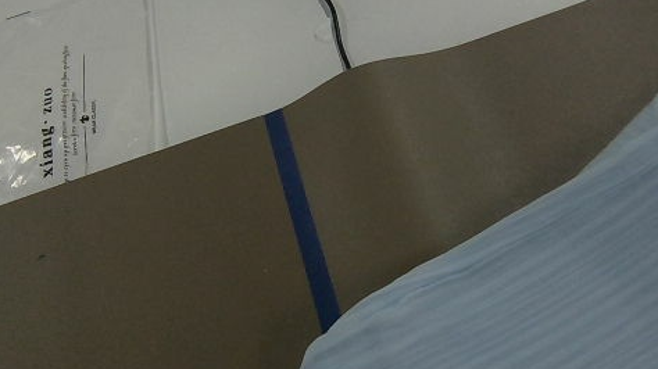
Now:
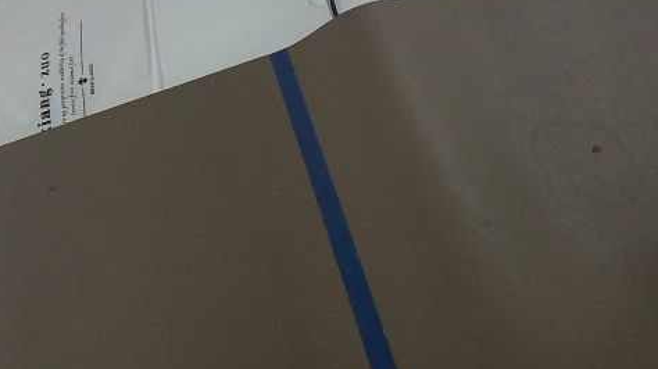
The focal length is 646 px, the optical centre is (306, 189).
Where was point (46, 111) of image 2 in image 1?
[48, 150]
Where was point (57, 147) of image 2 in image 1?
[48, 211]
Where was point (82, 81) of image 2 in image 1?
[84, 119]
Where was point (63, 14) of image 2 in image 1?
[66, 47]
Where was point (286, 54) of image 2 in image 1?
[281, 115]
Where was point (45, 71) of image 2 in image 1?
[47, 108]
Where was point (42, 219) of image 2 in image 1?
[31, 290]
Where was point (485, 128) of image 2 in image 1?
[486, 204]
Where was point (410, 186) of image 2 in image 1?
[405, 268]
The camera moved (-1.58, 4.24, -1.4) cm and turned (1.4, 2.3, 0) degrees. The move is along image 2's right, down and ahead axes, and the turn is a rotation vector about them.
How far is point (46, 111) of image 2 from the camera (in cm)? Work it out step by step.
Match in image 1: (48, 150)
Lens distortion: small
Without the rotation = (48, 150) rotated by (-1.4, -2.3, 0) degrees = (18, 165)
Parallax in y = 165 - 111 = 54 px
Pixels from centre = 165 - 189 = -24 px
Depth = (focal length * move down - pixels from centre * move ahead) / parallax = (646 * 4.24 - (-24) * (-1.4)) / 54 = (2739.04 - 33.6) / 54 = 2705.44 / 54 = 50.1 cm
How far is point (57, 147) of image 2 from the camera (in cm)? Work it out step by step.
Match in image 1: (48, 211)
Lens distortion: small
Without the rotation = (48, 211) rotated by (-1.4, -2.3, 0) degrees = (17, 227)
Parallax in y = 227 - 147 = 80 px
Pixels from centre = 227 - 189 = 38 px
Depth = (focal length * move down - pixels from centre * move ahead) / parallax = (646 * 4.24 - 38 * (-1.4)) / 80 = (2739.04 - (-53.2)) / 80 = 2792.24 / 80 = 34.9 cm
